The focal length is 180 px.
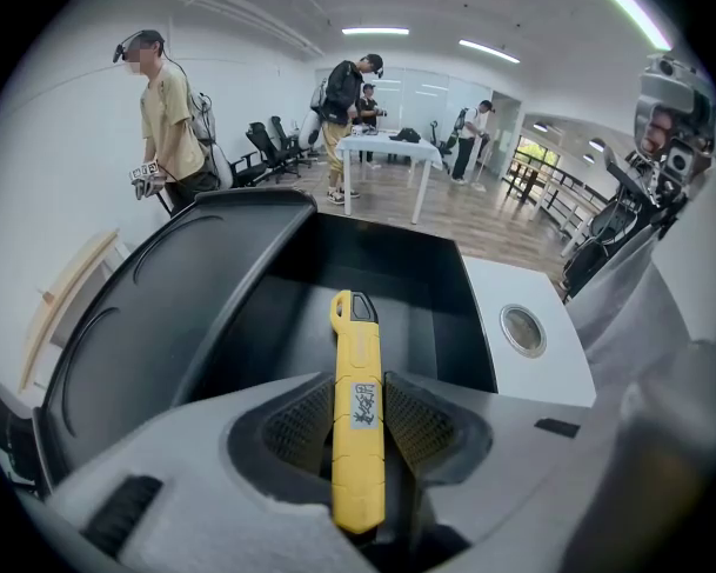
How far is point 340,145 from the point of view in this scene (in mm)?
1256

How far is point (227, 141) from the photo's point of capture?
1774mm

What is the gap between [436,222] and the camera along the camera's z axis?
69.70 inches

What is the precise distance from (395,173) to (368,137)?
1786 mm

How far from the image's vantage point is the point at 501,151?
368.1 cm

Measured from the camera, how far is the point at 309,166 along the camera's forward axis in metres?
3.203

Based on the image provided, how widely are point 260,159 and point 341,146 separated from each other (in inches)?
85.63

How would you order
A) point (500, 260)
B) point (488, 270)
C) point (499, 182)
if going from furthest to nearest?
point (499, 182) → point (500, 260) → point (488, 270)

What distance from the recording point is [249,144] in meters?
2.195

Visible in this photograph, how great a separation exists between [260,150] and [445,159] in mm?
4188

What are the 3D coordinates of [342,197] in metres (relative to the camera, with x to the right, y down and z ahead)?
(-0.187, -1.091, 2.030)

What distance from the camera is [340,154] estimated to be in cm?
131.4

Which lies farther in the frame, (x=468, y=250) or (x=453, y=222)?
(x=453, y=222)

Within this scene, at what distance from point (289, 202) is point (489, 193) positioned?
3.973m

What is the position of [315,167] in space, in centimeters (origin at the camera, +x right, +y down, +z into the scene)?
(-84.7, -237.4, 312.1)

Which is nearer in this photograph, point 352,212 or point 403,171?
point 352,212

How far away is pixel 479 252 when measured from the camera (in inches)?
57.75
